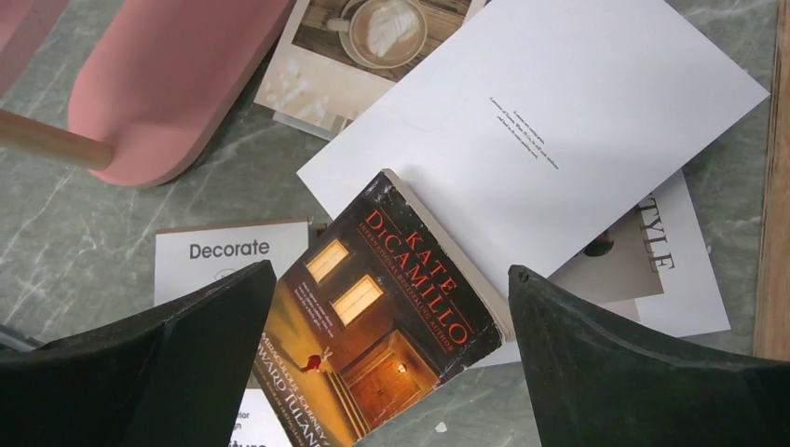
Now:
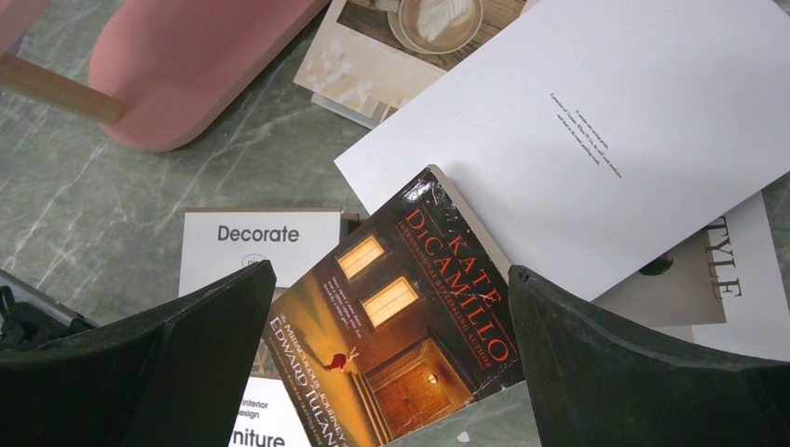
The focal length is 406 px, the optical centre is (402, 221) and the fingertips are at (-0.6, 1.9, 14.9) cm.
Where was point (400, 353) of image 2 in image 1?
[370, 347]
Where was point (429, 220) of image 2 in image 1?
[386, 219]
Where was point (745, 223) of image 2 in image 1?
[672, 202]
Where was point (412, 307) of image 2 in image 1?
[377, 303]
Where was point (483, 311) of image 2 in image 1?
[442, 299]
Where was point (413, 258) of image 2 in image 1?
[375, 256]
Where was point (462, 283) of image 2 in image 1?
[421, 275]
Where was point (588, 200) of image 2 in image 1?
[530, 191]
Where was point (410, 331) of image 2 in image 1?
[378, 326]
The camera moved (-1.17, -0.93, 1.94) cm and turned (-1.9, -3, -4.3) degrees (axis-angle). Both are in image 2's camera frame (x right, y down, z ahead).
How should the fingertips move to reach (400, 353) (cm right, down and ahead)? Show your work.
Same point in image 1: (370, 347)
Lens distortion: small
With the camera's turn undone = (370, 347) rotated by (1.9, 3, 4.3) degrees = (383, 330)
Disparity in y = 330 - 353 = -23 px
Pixels from centre = 330 - 221 = 109 px
Depth = (focal length * move down - pixels from centre * move ahead) / disparity = (406 * (-0.93) - 109 * 1.94) / (-23) = (-377.58 - 211.46) / (-23) = -589.04 / (-23) = 25.6 cm
Right of the camera = (x - centre x) * depth / focal length = (400 - 402) * 25.6 / 406 = -0.1 cm
Down from the camera = (y - centre y) * depth / focal length = (353 - 221) * 25.6 / 406 = 8.3 cm
From the fingertips = (right, down, depth) - fingertips = (-0.1, 8.3, 25.6) - (-0.6, 1.9, 14.9) = (0.5, 6.4, 10.7) cm
If I closed now, would that point be between the fingertips? no
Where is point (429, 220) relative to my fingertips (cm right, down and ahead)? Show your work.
Same point in image 1: (386, 219)
Lens distortion: small
With the camera's turn undone = (386, 219) rotated by (1.9, 3, 4.3) degrees = (408, 205)
Disparity in x = 408 - 429 = -21 px
Pixels from centre = 408 - 402 = 6 px
Depth = (focal length * move right - pixels from centre * move ahead) / disparity = (406 * (-1.17) - 6 * 1.94) / (-21) = (-475.02 - 11.64) / (-21) = -486.66 / (-21) = 23.2 cm
Right of the camera = (x - centre x) * depth / focal length = (429 - 402) * 23.2 / 406 = 1.5 cm
Down from the camera = (y - centre y) * depth / focal length = (220 - 221) * 23.2 / 406 = -0.1 cm
From the fingertips = (right, down, depth) - fingertips = (1.5, -0.1, 23.2) - (-0.6, 1.9, 14.9) = (2.1, -2.0, 8.3) cm
If I closed now, would that point be between the fingertips? no
